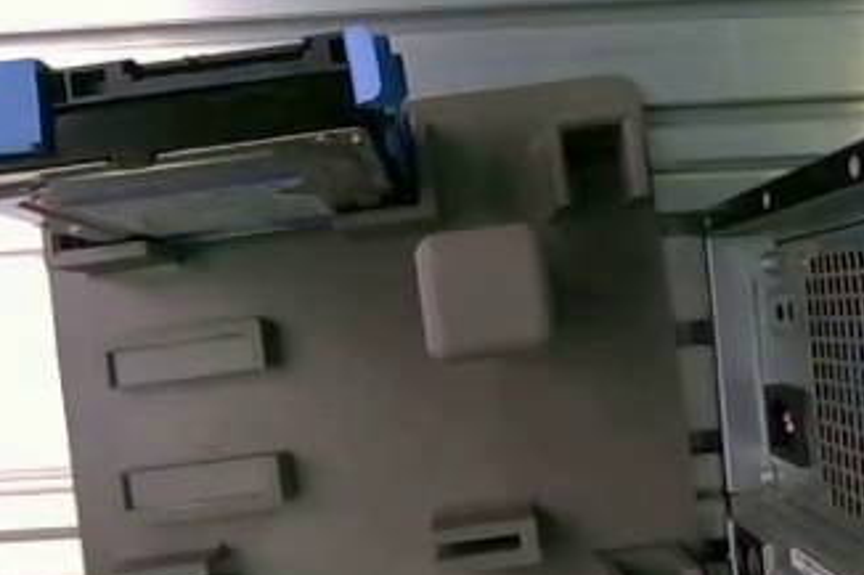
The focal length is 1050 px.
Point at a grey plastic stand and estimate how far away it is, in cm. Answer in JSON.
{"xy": [382, 457], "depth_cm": 37.0}
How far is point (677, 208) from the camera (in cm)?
38.3
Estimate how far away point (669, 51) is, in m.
0.385
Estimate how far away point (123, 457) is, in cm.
36.6
